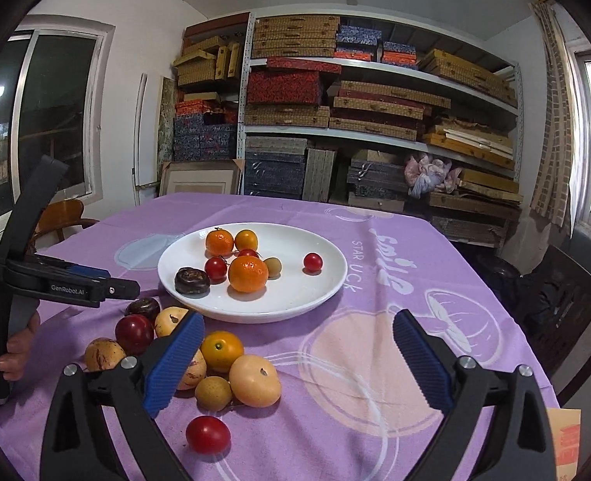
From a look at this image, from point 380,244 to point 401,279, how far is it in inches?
5.55

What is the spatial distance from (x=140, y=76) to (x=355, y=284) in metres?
1.796

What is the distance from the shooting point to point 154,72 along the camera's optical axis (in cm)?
115.0

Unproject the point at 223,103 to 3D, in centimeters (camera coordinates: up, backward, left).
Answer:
(116.8, -173.3, 61.3)

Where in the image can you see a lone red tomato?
[208,434]

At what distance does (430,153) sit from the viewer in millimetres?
1211

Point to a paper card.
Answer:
[565,438]

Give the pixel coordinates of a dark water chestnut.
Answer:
(191, 281)

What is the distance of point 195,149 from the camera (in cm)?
155.4

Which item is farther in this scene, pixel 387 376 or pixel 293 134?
pixel 293 134

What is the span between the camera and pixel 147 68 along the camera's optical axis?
1087mm

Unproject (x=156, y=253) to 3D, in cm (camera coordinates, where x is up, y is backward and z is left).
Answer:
(-2.2, -37.4, 24.9)

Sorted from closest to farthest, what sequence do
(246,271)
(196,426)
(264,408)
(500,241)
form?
(196,426) < (264,408) < (246,271) < (500,241)

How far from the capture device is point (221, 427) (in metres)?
0.112

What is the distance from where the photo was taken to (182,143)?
1556mm

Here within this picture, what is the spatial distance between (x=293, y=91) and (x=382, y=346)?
1340 mm

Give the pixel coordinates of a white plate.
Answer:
[309, 298]

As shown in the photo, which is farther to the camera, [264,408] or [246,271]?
[246,271]

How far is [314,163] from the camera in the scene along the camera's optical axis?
4.638ft

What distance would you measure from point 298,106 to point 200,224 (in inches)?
42.64

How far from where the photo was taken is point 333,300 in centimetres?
29.1
